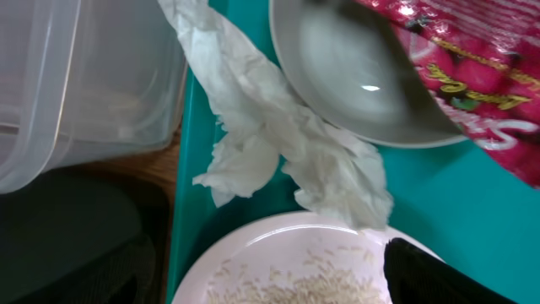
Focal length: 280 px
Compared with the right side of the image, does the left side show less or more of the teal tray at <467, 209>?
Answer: less
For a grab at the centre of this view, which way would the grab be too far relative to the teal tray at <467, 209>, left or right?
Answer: left
